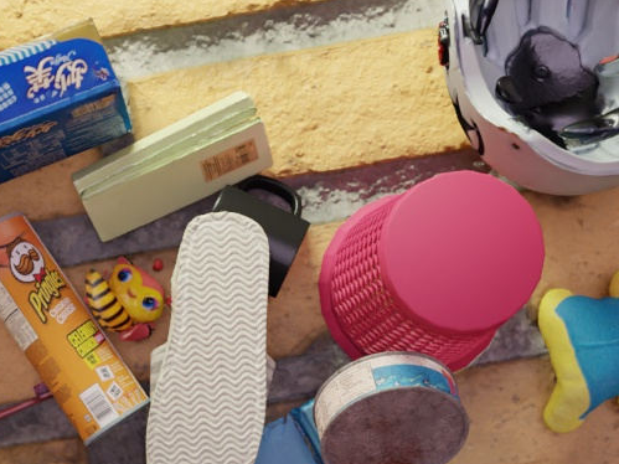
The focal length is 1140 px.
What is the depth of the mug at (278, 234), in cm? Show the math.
Edges: (224, 187), (286, 278)
Physical span ~ 10.4 cm
Span in the image = sqrt((286 - 224)**2 + (278 - 187)**2) = 110 px
Distance = focal length * physical span / span in the image = 1140 * 10.4 / 110 = 107.8 cm
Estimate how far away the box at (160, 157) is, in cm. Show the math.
Edges: (86, 213), (264, 126)
Physical span ~ 18.8 cm
Span in the image = sqrt((264 - 86)**2 + (213 - 126)**2) = 198 px
Distance = focal length * physical span / span in the image = 1140 * 18.8 / 198 = 108.2 cm
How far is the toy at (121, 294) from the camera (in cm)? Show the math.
Edges: (86, 273), (157, 321)
Physical span ~ 8.0 cm
Span in the image = sqrt((157 - 86)**2 + (321 - 273)**2) = 86 px
Distance = focal length * physical span / span in the image = 1140 * 8.0 / 86 = 106.0 cm
